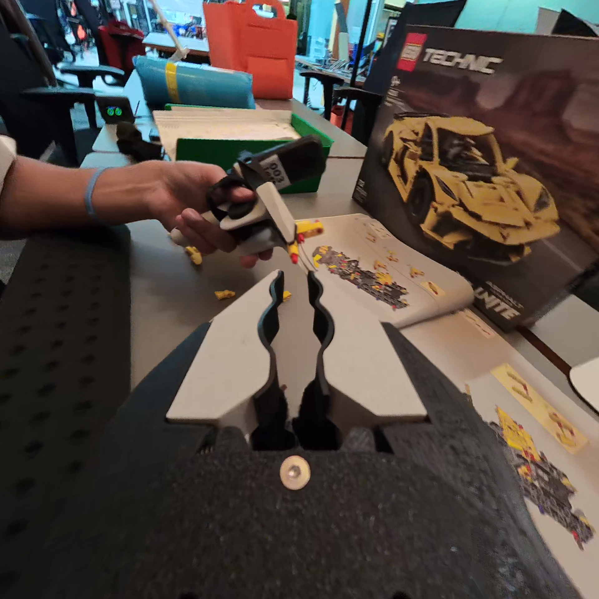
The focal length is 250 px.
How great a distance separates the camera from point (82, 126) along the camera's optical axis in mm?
1357

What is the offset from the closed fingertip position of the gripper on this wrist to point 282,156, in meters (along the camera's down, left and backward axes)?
(-0.153, 0.019, -0.143)

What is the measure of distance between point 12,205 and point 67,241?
0.058 m

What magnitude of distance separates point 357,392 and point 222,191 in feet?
0.743

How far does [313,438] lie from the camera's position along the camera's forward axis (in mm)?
210

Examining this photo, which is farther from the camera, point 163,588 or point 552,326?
point 552,326

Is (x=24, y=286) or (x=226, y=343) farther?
(x=24, y=286)

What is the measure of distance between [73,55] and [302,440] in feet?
16.268

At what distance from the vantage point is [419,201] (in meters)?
0.401

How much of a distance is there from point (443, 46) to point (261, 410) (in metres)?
0.489

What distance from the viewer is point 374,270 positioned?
1.215 feet

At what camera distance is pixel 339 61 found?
291.1cm

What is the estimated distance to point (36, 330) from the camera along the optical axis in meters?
0.219

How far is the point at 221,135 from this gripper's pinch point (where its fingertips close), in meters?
0.518

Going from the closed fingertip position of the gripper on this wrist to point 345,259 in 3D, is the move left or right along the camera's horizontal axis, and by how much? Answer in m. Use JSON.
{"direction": "right", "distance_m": 0.071}

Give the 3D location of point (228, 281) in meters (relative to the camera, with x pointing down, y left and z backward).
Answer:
(-0.023, 0.093, -0.329)

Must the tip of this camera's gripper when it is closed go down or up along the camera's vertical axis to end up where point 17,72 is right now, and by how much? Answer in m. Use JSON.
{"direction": "up", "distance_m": 0.783}

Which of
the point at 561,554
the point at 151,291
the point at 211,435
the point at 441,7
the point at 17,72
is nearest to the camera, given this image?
the point at 211,435

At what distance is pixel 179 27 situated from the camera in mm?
3084

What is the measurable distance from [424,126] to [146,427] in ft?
1.566

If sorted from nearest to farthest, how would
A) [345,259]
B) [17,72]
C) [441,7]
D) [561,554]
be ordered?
1. [561,554]
2. [345,259]
3. [17,72]
4. [441,7]

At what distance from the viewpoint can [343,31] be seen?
8.890ft

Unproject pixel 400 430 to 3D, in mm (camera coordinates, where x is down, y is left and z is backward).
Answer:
(32, -24, -61)

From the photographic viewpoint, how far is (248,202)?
225mm

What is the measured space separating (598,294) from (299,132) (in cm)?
217.2

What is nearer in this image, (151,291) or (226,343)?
(226,343)

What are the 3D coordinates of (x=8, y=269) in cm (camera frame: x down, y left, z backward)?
(-13.8, 133.9, -115.6)
